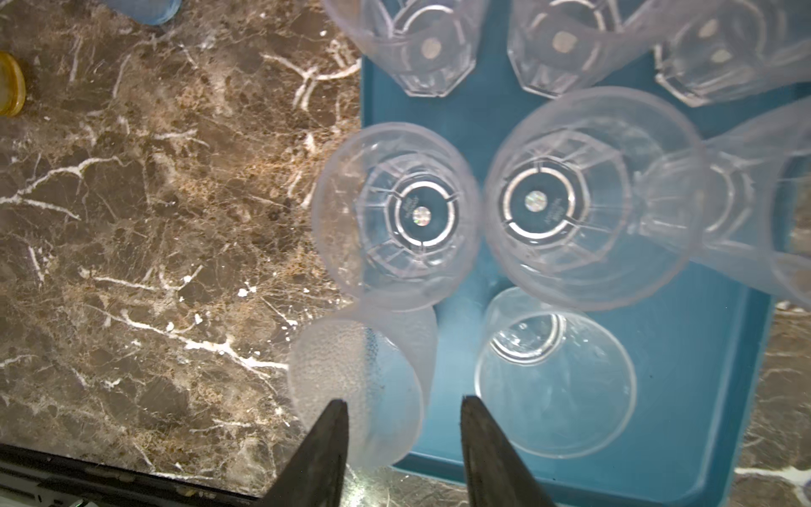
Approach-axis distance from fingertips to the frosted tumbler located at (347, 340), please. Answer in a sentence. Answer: The along-axis distance from the fingertips to the frosted tumbler located at (347, 340) works out to 4.6 cm.
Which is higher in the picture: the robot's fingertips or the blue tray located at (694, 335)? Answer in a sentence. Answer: In the picture, the blue tray located at (694, 335) appears higher than the robot's fingertips.
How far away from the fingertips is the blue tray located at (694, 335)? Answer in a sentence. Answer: The distance separating the blue tray from the fingertips is 22.4 cm.
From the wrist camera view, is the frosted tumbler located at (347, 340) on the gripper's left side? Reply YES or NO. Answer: YES.
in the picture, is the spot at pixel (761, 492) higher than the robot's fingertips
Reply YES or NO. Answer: NO.
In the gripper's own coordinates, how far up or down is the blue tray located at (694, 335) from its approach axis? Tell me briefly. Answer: Move the gripper 4.8 cm down.
